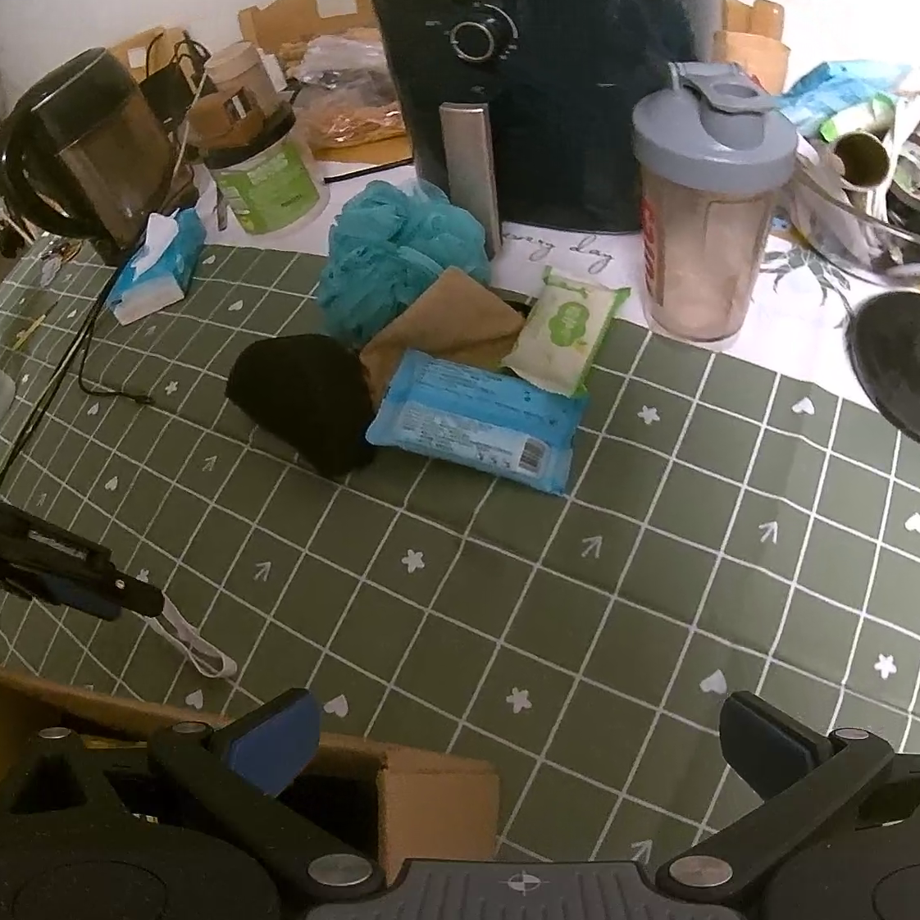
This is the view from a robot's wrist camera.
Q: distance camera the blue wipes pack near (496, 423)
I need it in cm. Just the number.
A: 36.5
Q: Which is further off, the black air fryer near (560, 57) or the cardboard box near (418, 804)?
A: black air fryer
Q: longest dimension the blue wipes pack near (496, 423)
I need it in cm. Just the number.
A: 11.9
